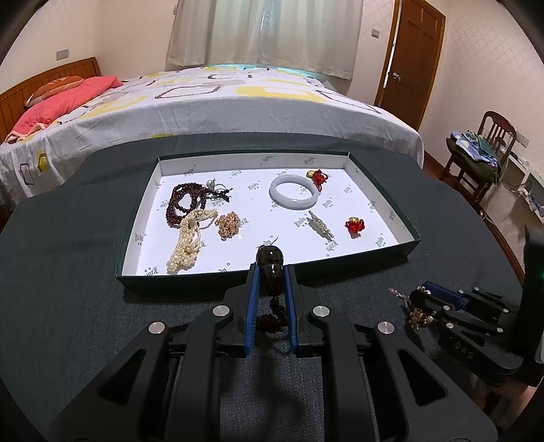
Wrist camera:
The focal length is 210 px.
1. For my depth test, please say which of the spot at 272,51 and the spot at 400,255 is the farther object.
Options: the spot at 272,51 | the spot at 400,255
the spot at 272,51
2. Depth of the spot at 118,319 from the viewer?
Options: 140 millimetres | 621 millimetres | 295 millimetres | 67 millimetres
140 millimetres
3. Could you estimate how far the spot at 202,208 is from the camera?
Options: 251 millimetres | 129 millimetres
251 millimetres
